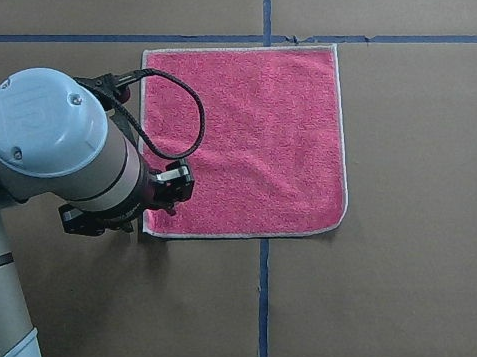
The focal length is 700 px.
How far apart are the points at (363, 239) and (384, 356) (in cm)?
12.9
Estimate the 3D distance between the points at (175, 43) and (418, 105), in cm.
31.7
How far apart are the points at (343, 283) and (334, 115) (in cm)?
20.2
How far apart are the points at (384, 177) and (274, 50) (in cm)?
21.3
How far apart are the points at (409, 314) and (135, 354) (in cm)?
30.5
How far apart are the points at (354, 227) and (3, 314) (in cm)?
41.8
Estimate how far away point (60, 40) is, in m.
0.896
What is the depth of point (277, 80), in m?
0.874
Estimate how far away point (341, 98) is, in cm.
86.8
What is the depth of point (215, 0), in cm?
91.9
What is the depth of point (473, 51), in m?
0.893
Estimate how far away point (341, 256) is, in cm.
79.8
